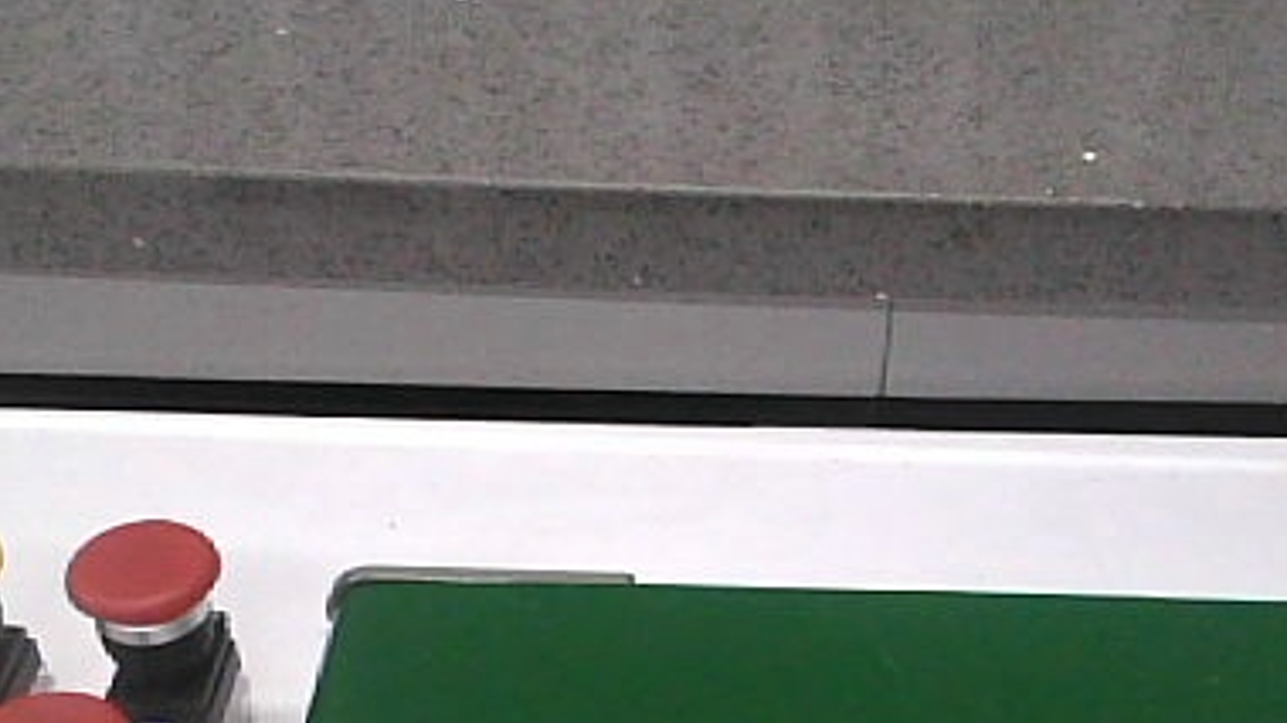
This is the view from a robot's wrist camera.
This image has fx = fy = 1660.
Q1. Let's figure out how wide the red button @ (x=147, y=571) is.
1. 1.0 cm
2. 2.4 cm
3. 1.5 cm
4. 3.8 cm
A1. 4

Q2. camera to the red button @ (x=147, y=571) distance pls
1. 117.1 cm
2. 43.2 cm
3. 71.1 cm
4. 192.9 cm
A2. 2

